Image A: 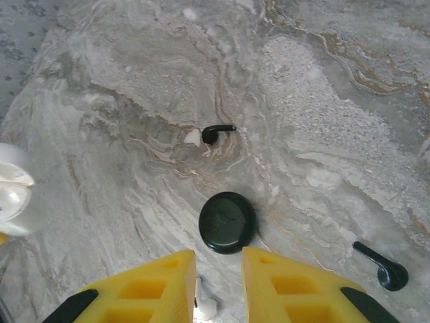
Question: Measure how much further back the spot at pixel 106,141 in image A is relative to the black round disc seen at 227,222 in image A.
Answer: Estimated 5.7 inches.

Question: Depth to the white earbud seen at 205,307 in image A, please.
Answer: I'd say 8.3 inches.

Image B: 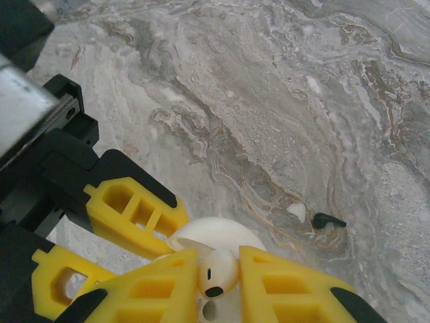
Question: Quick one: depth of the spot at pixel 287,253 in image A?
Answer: 7.6 inches or so.

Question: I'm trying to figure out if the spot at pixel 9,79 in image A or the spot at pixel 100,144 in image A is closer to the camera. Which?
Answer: That would be the spot at pixel 100,144 in image A.

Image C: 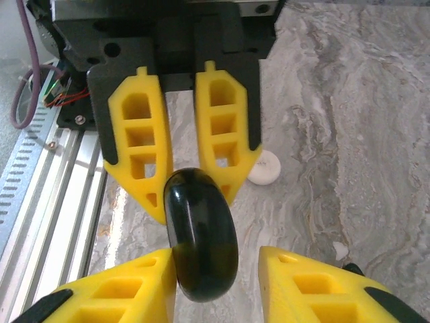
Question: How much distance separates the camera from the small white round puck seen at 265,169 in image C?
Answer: I'd say 13.4 inches.

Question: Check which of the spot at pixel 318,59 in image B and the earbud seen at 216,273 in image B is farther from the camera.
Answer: Looks like the spot at pixel 318,59 in image B.

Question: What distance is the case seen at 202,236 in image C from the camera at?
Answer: It's about 3.2 inches away.

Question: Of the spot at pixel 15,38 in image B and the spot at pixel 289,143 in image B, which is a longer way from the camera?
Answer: The more distant is the spot at pixel 289,143 in image B.

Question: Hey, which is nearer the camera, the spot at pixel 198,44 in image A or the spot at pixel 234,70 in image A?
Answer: The nearer one is the spot at pixel 234,70 in image A.

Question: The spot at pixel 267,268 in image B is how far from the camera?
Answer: 2.9 inches, roughly.

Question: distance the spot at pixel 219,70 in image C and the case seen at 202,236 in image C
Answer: It's about 2.5 inches.

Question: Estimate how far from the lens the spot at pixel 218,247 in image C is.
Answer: I'd say 3.2 inches.

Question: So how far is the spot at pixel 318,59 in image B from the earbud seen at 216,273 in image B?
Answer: Around 14.8 inches.

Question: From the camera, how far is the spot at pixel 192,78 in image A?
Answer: About 11.8 inches from the camera.

